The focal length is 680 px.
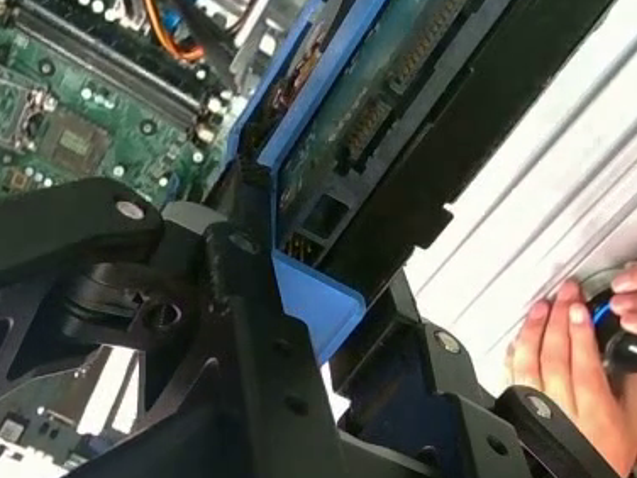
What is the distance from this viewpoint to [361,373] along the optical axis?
0.429 feet

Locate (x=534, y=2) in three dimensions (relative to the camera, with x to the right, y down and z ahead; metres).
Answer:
(0.033, -0.036, 0.106)

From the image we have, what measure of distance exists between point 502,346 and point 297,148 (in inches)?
17.53

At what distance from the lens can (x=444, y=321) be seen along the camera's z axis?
54.0 cm

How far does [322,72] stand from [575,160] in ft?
1.23

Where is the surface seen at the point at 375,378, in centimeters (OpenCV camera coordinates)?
(1.1, 2.6, 12.8)

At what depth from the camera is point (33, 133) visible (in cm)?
44.9

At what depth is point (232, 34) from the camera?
370 millimetres

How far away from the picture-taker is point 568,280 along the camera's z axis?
51.9 cm

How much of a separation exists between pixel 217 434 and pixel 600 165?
1.492 feet

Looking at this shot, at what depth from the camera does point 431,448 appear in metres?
0.10

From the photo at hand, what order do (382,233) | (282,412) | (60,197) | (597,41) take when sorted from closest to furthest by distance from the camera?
(282,412) < (60,197) < (382,233) < (597,41)

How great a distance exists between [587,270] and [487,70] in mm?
444

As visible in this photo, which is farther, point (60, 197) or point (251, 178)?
point (251, 178)

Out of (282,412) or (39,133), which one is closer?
(282,412)

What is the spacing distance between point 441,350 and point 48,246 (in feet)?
0.23

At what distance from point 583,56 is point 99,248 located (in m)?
0.42

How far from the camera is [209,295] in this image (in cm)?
10.0

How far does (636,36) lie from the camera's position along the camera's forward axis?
43.7 cm

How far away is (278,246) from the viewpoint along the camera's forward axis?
0.421ft

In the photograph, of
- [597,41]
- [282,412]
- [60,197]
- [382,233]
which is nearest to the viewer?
[282,412]

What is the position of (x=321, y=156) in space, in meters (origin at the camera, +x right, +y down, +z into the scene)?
(0.000, -0.016, 0.130)

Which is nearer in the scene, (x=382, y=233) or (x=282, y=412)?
(x=282, y=412)
